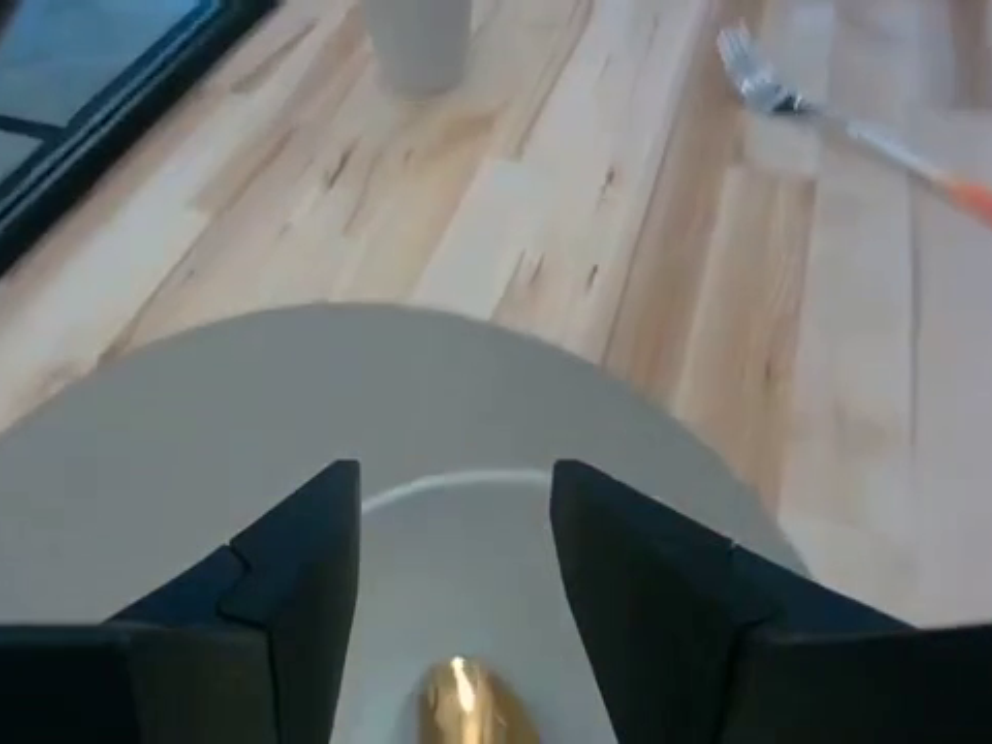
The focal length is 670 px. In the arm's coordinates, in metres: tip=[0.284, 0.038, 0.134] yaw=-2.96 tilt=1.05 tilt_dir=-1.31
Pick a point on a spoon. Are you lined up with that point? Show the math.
Spoon: pixel (470, 711)
Where the gripper would land if it went straight down: (490, 707)
Error right in the image ≈ -0.006 m
Error up in the image ≈ -0.001 m
Image right, in the arm's axes = (cos(yaw), sin(yaw)) = (cos(-2.96), sin(-2.96)) = (-0.984, -0.181)
Image up, in the arm's axes = (-sin(yaw), cos(yaw)) = (0.181, -0.984)
Move = error right · image right + error up · image up = -0.006 · (-0.984, -0.181) + (-0.001) · (0.181, -0.984) = (0.006, 0.002) m
Goal = tip + move = (0.284, 0.038) + (0.006, 0.002) = (0.290, 0.040) m
Distance to move = √(0.006² + 0.002²) = 0.006 m
Lined up (within 0.02 m)? 0.006 < 0.02, so yes
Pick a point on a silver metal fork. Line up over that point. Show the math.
Silver metal fork: pixel (773, 100)
Where the gripper would land if it went straight down: (490, 707)
Error right in the image ≈ 0.197 m
Error up in the image ≈ 0.329 m
Image right, in the arm's axes = (cos(yaw), sin(yaw)) = (cos(-2.96), sin(-2.96)) = (-0.984, -0.181)
Image up, in the arm's axes = (-sin(yaw), cos(yaw)) = (0.181, -0.984)
Move = error right · image right + error up · image up = 0.197 · (-0.984, -0.181) + 0.329 · (0.181, -0.984) = (-0.134, -0.359) m
Goal = tip + move = (0.284, 0.038) + (-0.134, -0.359) = (0.150, -0.321) m
Distance to move = √((-0.134)² + (-0.359)²) = 0.383 m
Lined up before moving (within 0.02 m)? 0.383 ≥ 0.02, so no
